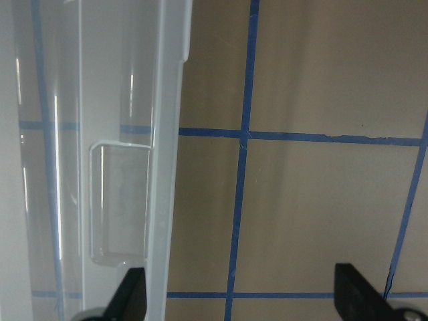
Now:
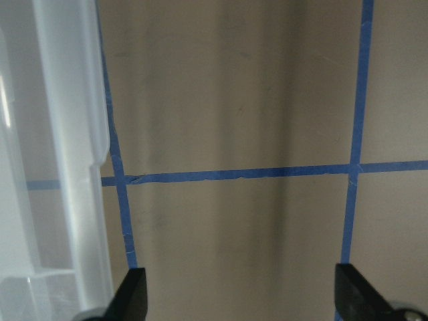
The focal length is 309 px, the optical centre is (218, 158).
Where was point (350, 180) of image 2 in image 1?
[241, 144]
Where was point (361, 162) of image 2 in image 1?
[250, 129]
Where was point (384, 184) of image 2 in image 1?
[269, 151]
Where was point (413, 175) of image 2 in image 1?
[292, 145]
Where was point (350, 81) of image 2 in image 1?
[241, 61]
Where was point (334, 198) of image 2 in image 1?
[228, 159]
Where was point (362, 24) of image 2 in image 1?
[250, 16]
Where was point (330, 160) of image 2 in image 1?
[225, 125]
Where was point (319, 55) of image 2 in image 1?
[216, 36]
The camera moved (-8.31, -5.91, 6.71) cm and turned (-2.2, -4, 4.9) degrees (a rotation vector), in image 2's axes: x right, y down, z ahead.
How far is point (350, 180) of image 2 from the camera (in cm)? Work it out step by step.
Match in image 1: (241, 144)
Lens distortion: small
Corrected for the turn = (241, 144) rotated by (2.2, 4, -4.9) degrees = (261, 129)
Parallax in x = 261 − 350 = -89 px
Pixels from centre = 261 − 218 = 43 px
Depth = (focal length × move right − pixels from centre × move ahead) / parallax = (309 × (-8.31) − 43 × 6.71) / (-89) = (-2567.79 − 288.53) / (-89) = -2856.32 / (-89) = 32.1 cm
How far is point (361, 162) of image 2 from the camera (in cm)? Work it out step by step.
Match in image 1: (250, 129)
Lens distortion: small
Corrected for the turn = (250, 129) rotated by (2.2, 4, -4.9) degrees = (269, 113)
Parallax in x = 269 − 361 = -92 px
Pixels from centre = 269 − 218 = 51 px
Depth = (focal length × move right − pixels from centre × move ahead) / parallax = (309 × (-8.31) − 51 × 6.71) / (-92) = (-2567.79 − 342.21) / (-92) = -2910 / (-92) = 31.6 cm
